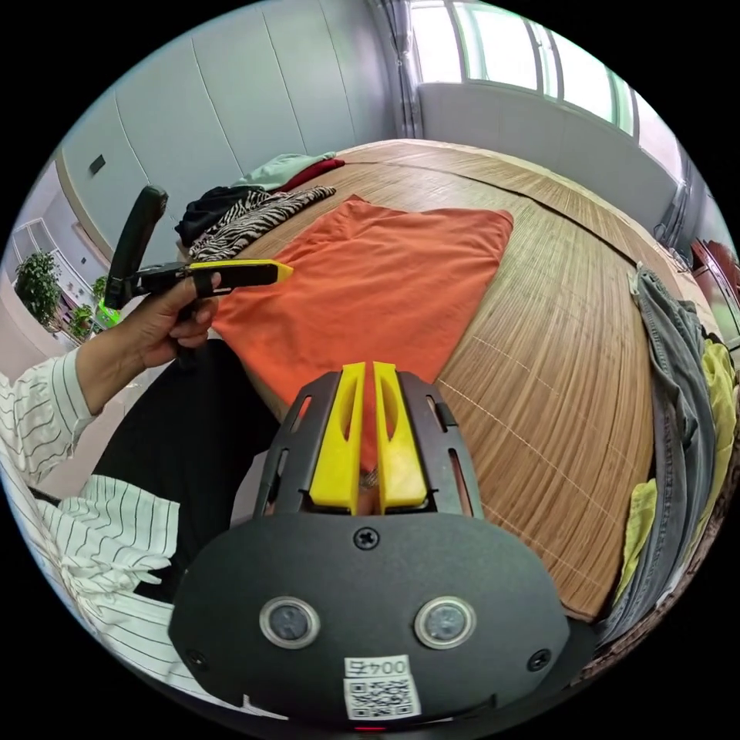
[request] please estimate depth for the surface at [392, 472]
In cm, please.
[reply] 6.6
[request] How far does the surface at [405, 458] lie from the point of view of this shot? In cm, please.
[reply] 7.1
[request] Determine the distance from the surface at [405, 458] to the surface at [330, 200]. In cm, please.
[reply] 58.1
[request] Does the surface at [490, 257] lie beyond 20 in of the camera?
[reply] No.
